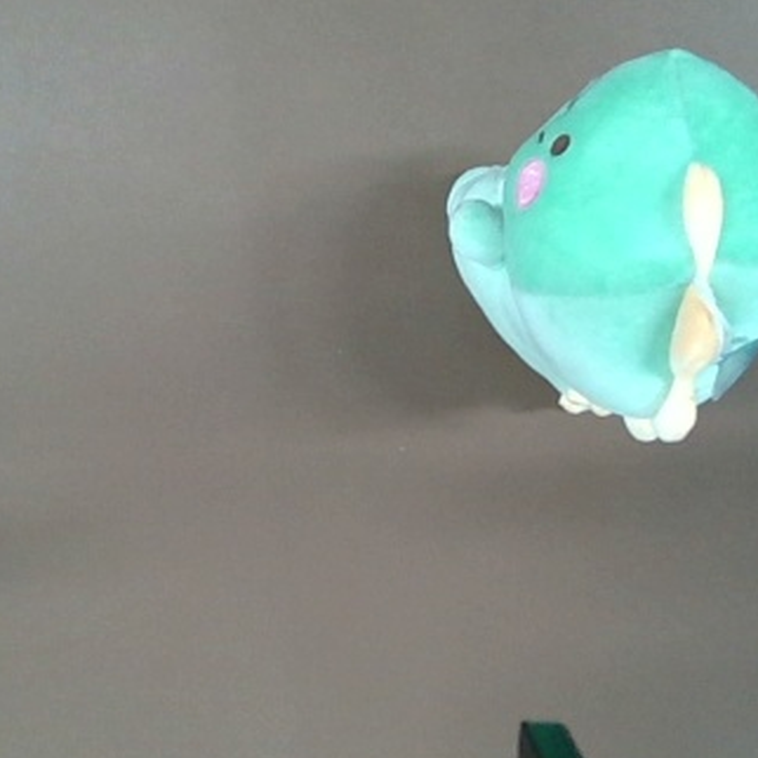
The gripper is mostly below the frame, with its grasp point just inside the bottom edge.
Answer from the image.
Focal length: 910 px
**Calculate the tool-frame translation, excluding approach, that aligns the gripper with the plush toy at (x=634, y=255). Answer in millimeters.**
right 114 mm, up 95 mm

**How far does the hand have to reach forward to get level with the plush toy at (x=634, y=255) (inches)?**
~5.5 in

